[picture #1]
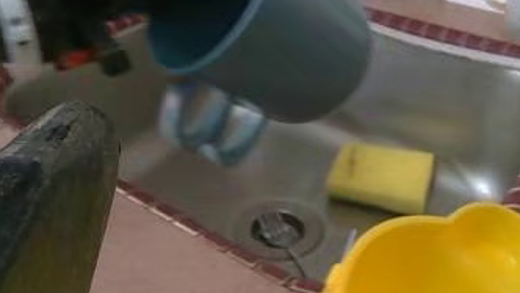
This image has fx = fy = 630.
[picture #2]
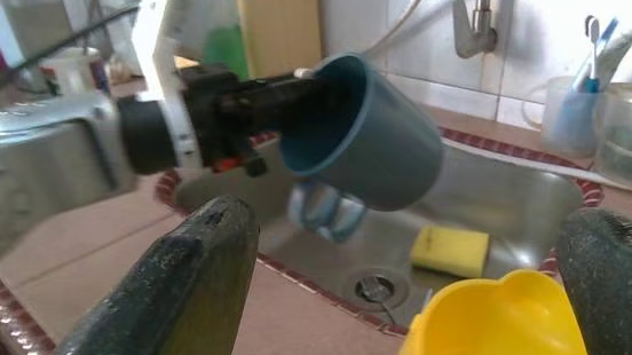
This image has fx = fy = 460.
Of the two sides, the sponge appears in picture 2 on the right.
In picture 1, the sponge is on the right.
